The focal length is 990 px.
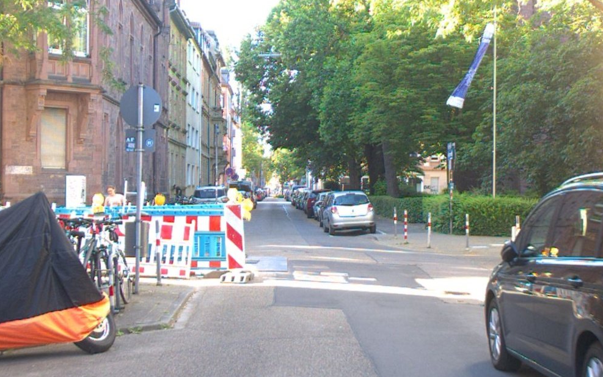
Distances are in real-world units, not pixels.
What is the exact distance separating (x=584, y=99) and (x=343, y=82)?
58.0ft

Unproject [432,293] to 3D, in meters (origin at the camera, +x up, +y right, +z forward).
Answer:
(-1.56, 2.04, 15.32)

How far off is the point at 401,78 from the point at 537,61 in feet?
25.8

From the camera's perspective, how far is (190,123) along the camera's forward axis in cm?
7036

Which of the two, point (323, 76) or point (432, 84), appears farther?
point (323, 76)

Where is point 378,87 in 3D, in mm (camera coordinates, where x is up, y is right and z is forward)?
(4145, 3312, 42427)

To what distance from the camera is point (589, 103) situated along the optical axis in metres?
32.7

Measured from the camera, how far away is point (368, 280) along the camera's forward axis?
1686cm

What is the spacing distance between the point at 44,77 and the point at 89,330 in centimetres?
2397

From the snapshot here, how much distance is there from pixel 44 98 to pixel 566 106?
56.6ft

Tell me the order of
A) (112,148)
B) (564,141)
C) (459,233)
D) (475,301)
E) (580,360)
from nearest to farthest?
(580,360) → (475,301) → (459,233) → (564,141) → (112,148)

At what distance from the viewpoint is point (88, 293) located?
9342 millimetres

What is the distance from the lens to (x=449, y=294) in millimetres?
15452

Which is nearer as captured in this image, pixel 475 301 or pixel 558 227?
pixel 558 227

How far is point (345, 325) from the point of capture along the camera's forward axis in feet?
36.9

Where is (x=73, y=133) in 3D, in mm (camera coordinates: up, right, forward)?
(1793, -7823, 33755)

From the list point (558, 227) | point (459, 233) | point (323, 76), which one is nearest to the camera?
point (558, 227)

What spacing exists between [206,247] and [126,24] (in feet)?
74.1

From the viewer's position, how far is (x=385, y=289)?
50.8ft

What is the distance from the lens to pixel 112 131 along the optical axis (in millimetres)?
37697

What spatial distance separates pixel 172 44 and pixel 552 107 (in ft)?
105

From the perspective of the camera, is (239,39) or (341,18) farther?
(239,39)

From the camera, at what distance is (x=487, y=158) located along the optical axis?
3739 cm
